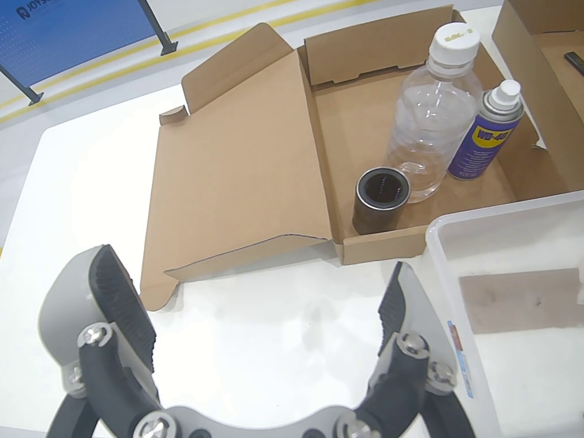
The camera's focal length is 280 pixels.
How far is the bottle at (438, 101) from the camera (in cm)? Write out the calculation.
Real span: about 12.5 cm
Edge pixels: (401, 171), (476, 31)
Apparent span = sqrt((476 - 401)^2 + (171 - 31)^2) = 159 px
Depth = focal length * real span / apparent span = 280 * 12.5 / 159 = 22.0 cm
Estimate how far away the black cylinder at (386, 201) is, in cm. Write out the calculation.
Real span: about 4.5 cm
Edge pixels: (355, 198), (404, 204)
Apparent span = sqrt((404 - 355)^2 + (204 - 198)^2) = 49 px
Depth = focal length * real span / apparent span = 280 * 4.5 / 49 = 25.7 cm
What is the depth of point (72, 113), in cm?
226.6
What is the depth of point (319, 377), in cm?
28.7
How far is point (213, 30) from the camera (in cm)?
211.0
